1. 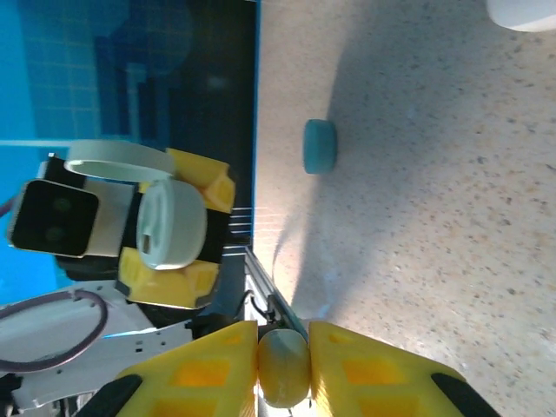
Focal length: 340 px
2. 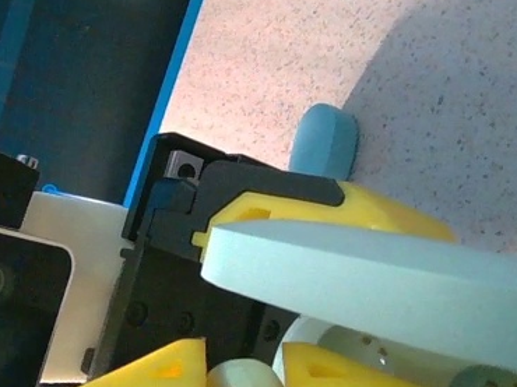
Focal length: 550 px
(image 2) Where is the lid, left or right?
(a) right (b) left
(a)
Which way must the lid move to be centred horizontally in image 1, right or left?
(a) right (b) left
(a)
